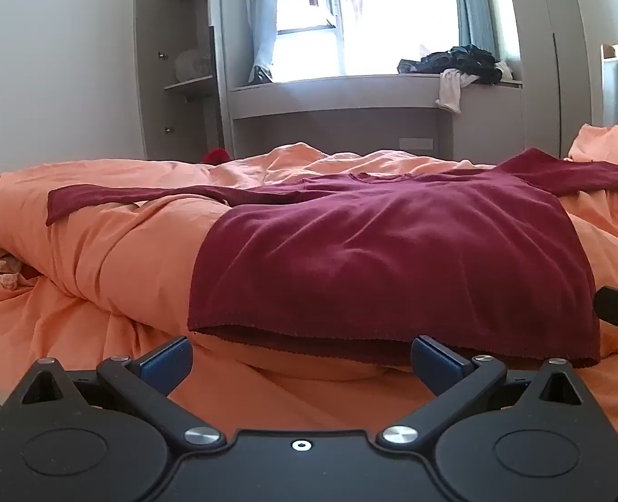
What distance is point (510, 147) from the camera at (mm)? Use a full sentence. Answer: Seen from the camera, point (510, 147) lies at a depth of 1726 mm.
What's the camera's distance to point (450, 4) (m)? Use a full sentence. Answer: The range from the camera to point (450, 4) is 2.086 m.
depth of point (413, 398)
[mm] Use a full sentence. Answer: The camera is separated from point (413, 398) by 241 mm.
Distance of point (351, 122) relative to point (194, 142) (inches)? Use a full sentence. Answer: The estimated distance from point (351, 122) to point (194, 142) is 47.7 in.
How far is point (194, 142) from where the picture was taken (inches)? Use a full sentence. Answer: Relative to the camera, point (194, 142) sits at a depth of 96.9 in.
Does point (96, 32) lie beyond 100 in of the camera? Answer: nope
